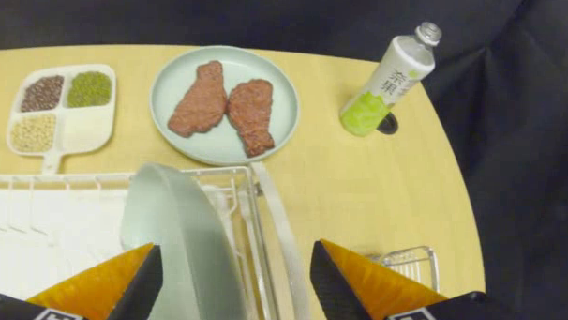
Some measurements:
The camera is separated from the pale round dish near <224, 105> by 41 centimetres.
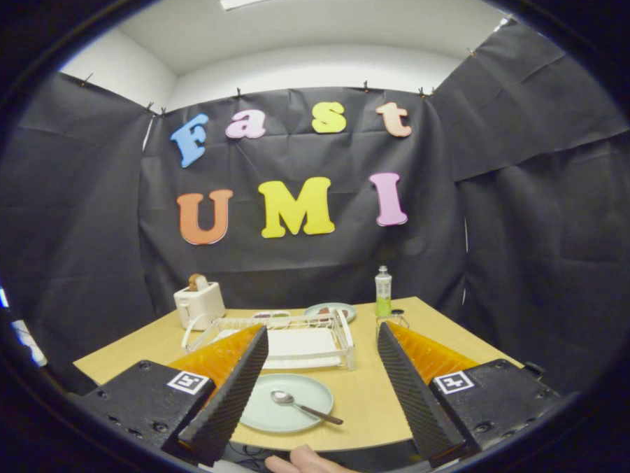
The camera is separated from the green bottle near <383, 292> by 77 centimetres.
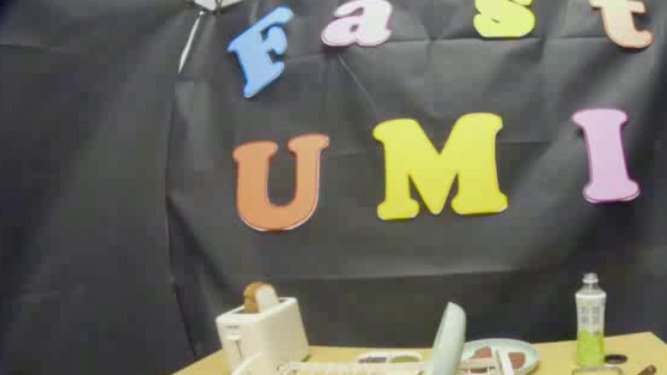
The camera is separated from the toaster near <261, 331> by 72 centimetres.
